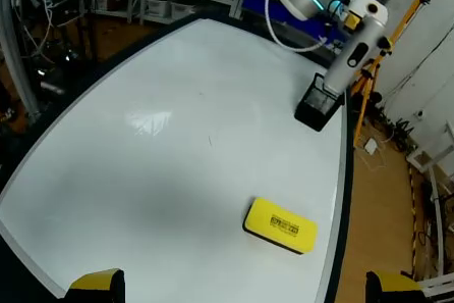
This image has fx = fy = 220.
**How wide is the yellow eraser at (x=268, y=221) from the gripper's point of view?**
around 5.2 centimeters

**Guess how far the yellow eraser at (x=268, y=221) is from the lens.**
around 29.9 centimeters

